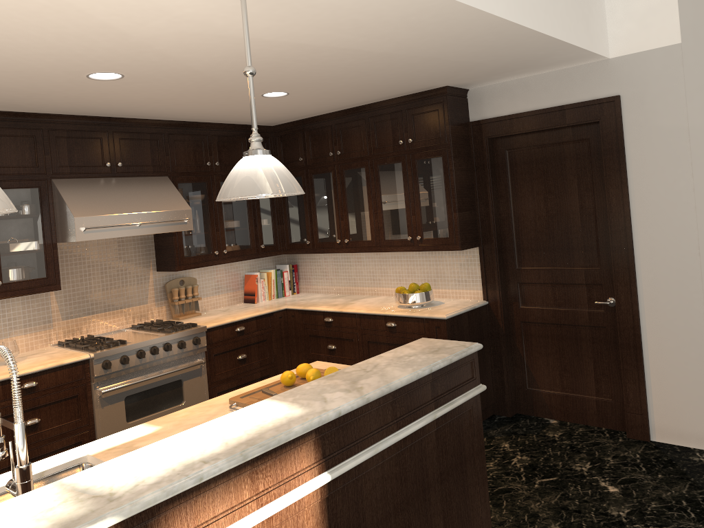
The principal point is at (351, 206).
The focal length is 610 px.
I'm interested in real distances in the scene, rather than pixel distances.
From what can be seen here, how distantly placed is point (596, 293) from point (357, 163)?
84.9 inches

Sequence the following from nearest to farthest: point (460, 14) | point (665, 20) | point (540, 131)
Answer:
point (460, 14), point (665, 20), point (540, 131)

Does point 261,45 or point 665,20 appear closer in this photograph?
point 261,45

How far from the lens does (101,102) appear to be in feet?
13.4

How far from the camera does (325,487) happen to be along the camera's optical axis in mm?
1938

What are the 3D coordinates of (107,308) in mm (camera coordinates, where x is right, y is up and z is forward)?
(-1952, -812, 4848)

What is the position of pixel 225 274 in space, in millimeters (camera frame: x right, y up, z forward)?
(-1198, -642, 5732)

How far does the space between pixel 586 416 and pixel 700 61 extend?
2.57 meters

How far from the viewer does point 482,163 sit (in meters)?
4.77

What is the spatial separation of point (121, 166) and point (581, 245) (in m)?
3.50

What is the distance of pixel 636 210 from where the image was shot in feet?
13.3

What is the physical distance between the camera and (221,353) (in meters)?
4.93

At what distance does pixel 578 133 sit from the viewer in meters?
4.35

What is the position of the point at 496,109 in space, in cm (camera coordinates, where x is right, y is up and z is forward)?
(112, 75, 468)

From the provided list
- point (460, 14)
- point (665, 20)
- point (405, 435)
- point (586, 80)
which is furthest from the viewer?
point (586, 80)

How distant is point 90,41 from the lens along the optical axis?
2734 mm

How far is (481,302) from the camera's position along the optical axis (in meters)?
4.76

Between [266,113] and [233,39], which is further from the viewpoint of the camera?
[266,113]

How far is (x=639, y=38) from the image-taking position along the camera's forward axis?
398cm

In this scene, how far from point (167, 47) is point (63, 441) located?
2691 millimetres

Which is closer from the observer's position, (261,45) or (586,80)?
(261,45)

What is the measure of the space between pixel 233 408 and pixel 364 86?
250cm

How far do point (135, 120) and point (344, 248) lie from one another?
2042 mm
